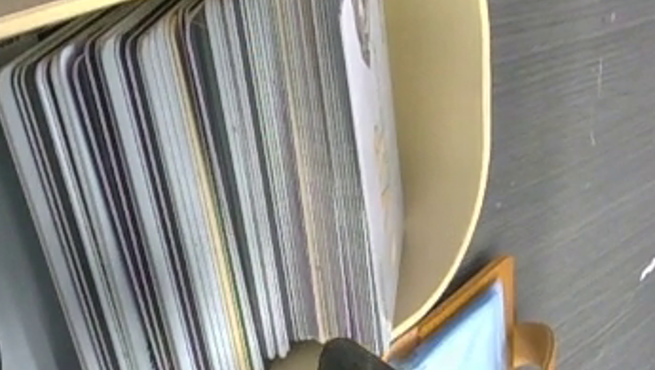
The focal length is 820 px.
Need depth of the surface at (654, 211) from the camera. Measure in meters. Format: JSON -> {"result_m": 0.464}
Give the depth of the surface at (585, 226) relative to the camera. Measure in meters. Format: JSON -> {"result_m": 0.401}
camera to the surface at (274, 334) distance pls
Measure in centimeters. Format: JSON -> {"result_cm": 18.7}
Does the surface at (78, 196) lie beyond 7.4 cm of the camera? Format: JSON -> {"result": true}
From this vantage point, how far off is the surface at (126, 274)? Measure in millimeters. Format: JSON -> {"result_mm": 155}
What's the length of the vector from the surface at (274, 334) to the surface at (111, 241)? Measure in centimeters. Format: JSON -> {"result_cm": 5.2}
